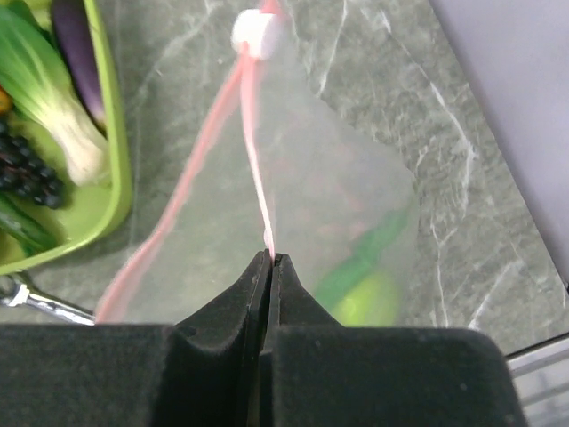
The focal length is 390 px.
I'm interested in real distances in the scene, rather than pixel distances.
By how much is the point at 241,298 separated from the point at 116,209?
0.326 metres

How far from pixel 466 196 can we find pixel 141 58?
425mm

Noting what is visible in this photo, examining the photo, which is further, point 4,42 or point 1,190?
point 1,190

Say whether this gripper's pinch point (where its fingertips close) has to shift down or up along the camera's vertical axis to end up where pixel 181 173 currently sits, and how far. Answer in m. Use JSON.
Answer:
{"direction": "up", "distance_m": 0.066}

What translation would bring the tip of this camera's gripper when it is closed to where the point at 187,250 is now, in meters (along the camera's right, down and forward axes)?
(-0.108, 0.025, 0.297)

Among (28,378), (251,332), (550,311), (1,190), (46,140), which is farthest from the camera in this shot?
(46,140)

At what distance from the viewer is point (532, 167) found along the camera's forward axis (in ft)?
1.372

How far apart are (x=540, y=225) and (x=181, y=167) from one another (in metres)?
0.416

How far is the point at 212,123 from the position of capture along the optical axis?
0.465m

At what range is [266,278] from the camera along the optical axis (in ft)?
0.367

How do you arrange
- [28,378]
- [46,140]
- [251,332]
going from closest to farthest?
1. [28,378]
2. [251,332]
3. [46,140]

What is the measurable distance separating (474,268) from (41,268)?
0.499 meters

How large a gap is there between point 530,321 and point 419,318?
0.118 metres

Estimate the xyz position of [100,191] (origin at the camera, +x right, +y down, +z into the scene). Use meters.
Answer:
(-0.218, -0.026, 0.458)

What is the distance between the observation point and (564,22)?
0.302 m

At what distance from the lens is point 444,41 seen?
1.495ft

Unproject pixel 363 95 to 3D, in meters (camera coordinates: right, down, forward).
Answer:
(0.093, -0.139, 0.455)

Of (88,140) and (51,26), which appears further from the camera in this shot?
(51,26)

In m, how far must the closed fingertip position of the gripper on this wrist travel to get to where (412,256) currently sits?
0.315

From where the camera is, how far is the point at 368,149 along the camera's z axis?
442mm

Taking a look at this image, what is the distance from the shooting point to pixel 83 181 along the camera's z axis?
41.2cm

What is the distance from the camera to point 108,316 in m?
0.443

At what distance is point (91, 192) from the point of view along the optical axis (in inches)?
18.05

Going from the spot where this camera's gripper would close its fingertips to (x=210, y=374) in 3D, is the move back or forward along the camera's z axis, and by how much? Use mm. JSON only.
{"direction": "back", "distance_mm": 102}

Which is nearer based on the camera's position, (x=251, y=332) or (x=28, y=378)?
(x=28, y=378)

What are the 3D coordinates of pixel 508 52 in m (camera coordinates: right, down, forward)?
(0.226, -0.162, 0.382)

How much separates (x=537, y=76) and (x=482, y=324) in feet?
0.838
